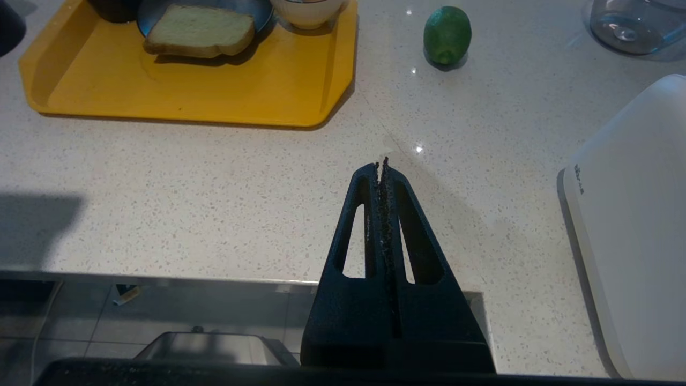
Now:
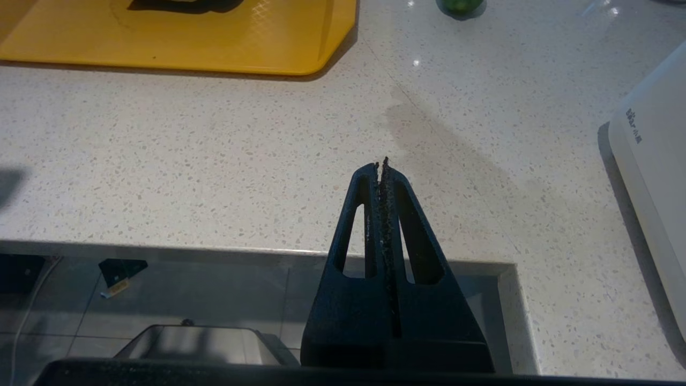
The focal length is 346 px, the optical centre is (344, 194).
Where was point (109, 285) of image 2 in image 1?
[121, 293]
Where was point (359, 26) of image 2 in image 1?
[356, 78]
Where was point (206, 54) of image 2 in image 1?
[224, 106]
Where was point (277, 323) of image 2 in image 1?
[280, 329]
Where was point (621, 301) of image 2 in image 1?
[565, 323]
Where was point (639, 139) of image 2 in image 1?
[582, 191]
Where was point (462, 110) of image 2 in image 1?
[443, 156]
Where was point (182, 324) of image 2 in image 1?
[193, 331]
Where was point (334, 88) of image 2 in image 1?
[335, 136]
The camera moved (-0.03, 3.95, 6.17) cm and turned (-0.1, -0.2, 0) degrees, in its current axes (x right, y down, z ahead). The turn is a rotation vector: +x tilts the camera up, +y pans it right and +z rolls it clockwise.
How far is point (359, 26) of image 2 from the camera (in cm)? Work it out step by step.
Match in image 1: (356, 78)
Lens distortion: small
Without the rotation = (356, 78) rotated by (0.1, 0.2, 0) degrees = (357, 77)
Shift in y = 77 - 26 = 51 px
Pixels from centre = 77 - 194 = -117 px
Depth = (focal length * move down - pixels from centre * move ahead) / shift = (346 * 3.95 - (-117) * 6.17) / 51 = (1366.7 - (-721.89)) / 51 = 2088.59 / 51 = 41.0 cm
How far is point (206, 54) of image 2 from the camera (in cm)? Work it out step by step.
Match in image 1: (224, 106)
Lens distortion: small
Without the rotation = (224, 106) rotated by (0.1, 0.2, 0) degrees = (225, 105)
Shift in y = 105 - 54 = 51 px
Pixels from centre = 105 - 194 = -89 px
Depth = (focal length * move down - pixels from centre * move ahead) / shift = (346 * 3.95 - (-89) * 6.17) / 51 = (1366.7 - (-549.13)) / 51 = 1915.83 / 51 = 37.6 cm
